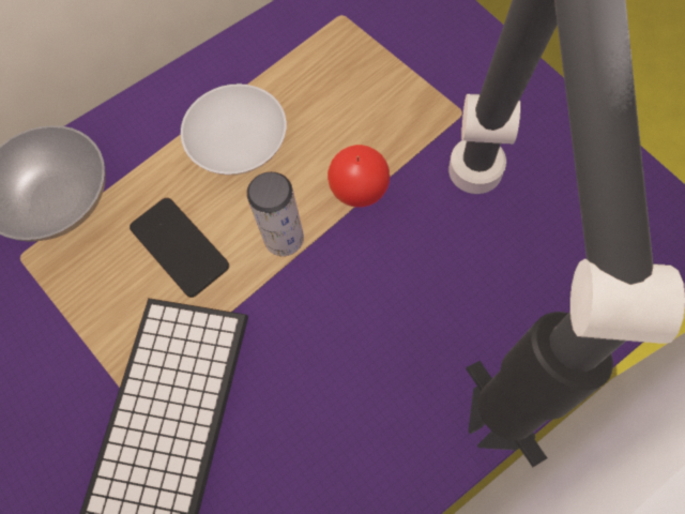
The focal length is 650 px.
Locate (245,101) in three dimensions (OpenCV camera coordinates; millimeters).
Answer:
(-138, -222, 922)

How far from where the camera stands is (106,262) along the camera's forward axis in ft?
2.80

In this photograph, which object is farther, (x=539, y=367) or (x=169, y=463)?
(x=169, y=463)

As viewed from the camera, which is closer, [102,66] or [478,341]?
[478,341]

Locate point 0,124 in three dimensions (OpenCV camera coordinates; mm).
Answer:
(-623, -241, 1179)

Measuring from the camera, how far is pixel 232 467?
74.8cm

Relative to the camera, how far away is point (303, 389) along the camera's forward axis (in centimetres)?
77.9

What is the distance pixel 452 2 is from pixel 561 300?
0.50 metres

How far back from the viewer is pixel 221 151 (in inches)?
35.74

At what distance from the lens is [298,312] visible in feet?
2.68

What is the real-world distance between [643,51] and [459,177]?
121.3 cm

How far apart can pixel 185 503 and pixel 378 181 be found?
1.439ft

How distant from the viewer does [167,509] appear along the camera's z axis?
2.354 ft

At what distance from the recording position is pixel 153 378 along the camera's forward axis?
30.42 inches

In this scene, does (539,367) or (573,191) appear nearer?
(539,367)

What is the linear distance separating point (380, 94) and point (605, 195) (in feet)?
1.83

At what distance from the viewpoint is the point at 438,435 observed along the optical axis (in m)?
0.75
